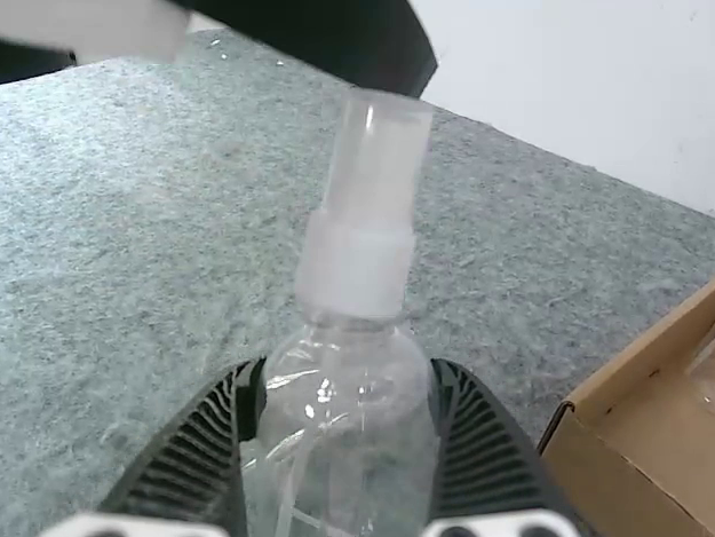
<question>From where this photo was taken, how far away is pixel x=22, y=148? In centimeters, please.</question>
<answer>40.6cm</answer>
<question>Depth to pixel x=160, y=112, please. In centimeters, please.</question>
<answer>45.4cm</answer>
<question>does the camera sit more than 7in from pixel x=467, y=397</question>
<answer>nope</answer>
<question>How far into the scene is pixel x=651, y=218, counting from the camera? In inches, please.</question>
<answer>15.4in</answer>
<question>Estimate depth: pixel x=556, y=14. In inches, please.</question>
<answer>16.8in</answer>
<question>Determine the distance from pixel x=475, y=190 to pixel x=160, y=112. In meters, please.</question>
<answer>0.279m</answer>
